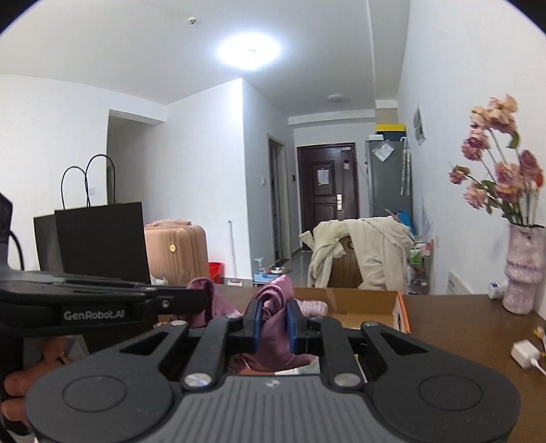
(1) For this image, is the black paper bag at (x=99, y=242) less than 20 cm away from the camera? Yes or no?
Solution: no
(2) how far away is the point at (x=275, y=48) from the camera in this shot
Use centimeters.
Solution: 201 cm
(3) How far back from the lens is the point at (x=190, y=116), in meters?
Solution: 2.99 m
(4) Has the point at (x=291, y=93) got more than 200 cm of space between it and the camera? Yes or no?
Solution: yes
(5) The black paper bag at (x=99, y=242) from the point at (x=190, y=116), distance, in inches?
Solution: 127 in
